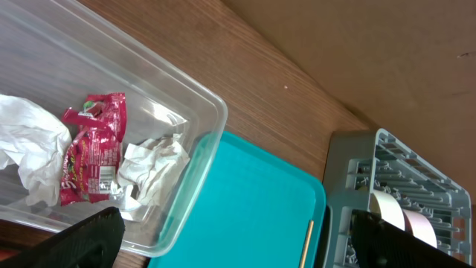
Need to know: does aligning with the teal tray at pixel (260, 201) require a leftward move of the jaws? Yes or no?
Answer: no
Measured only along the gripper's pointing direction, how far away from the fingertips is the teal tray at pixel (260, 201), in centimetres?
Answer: 26.1 cm
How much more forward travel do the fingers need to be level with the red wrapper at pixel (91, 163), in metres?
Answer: 0.169 m
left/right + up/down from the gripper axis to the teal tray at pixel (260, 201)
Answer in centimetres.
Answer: right by 3.9 cm, then down by 22.1 cm
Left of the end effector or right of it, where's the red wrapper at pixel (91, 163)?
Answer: left
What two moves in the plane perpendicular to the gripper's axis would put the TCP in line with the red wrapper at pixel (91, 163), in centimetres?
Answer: left by 17.4 cm, then down by 8.4 cm
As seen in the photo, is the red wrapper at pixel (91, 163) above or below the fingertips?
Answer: above
